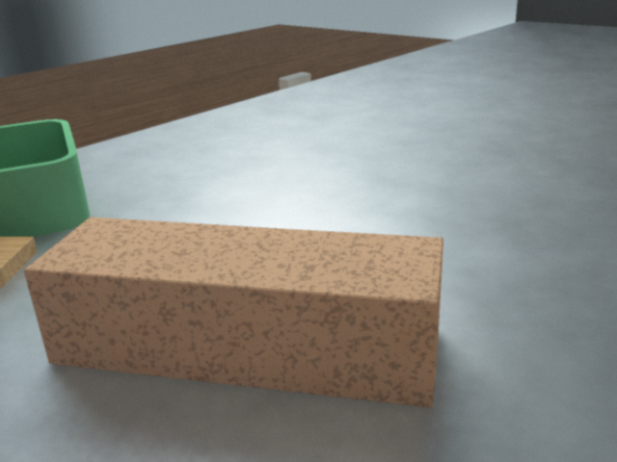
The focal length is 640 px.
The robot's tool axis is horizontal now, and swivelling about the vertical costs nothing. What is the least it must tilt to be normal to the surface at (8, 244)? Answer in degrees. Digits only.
90
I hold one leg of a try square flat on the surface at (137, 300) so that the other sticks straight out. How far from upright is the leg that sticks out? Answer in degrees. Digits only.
90
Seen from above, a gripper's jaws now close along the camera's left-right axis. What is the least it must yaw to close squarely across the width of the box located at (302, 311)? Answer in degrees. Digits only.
76
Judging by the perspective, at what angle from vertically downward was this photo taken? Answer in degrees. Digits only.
64
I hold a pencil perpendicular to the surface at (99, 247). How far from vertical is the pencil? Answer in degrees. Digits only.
0
